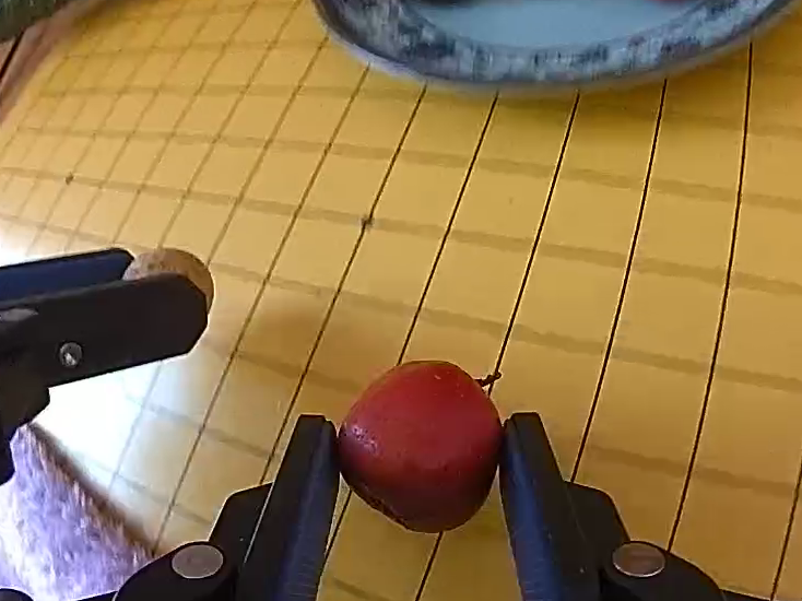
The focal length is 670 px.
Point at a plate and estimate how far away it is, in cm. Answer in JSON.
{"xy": [727, 4], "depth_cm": 16.9}
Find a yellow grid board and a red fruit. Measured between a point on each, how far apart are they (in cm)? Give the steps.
Yellow grid board: pixel (750, 293), depth ≈ 13.9 cm
Red fruit: pixel (419, 443), depth ≈ 10.8 cm
Gap in the image plane ≈ 7.8 cm
Depth gap = 13.9 - 10.8 = 3.1 cm
Straight-line distance = √(gap in the image plane² + depth gap²) = √(7.8² + 3.1²) = 8.4 cm
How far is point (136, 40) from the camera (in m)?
0.277
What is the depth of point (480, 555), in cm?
13.1
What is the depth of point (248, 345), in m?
0.176
